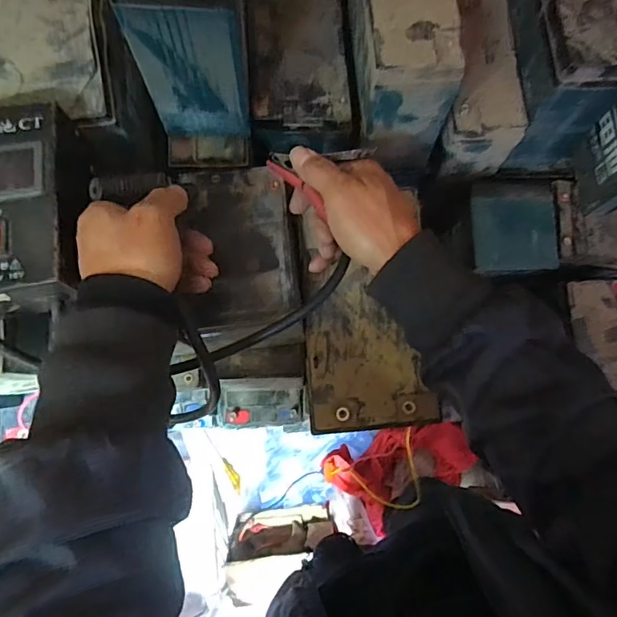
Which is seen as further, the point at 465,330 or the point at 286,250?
the point at 286,250

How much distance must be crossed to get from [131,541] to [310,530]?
1.103m

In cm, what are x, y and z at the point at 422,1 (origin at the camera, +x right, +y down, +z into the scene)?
(9.1, -24.1, 34.6)

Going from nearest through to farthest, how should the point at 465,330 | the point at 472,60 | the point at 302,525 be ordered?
the point at 465,330
the point at 472,60
the point at 302,525

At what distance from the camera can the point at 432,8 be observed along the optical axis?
345mm

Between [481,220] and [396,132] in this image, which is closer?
[396,132]

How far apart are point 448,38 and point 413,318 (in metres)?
0.221

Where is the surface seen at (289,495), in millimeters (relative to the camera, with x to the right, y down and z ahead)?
(-43, 519, 1322)

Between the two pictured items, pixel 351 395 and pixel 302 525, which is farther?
pixel 302 525

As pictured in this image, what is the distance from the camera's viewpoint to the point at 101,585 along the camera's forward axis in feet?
0.776

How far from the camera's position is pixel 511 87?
0.409 metres

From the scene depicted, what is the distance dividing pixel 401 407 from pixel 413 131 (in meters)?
0.256

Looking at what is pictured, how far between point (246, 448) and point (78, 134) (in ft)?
3.695

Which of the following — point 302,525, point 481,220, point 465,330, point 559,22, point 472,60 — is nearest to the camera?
point 465,330

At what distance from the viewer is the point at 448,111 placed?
0.401m

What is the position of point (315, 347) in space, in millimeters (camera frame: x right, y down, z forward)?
(9, 34, 418)

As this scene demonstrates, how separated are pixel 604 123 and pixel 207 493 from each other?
1343mm

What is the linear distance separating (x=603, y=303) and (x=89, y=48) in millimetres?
532

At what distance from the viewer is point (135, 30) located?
31.8cm

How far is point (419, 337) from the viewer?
1.146ft

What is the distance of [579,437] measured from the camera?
28.7 cm

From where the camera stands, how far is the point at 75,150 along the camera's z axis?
0.381 meters

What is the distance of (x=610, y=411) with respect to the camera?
299 mm
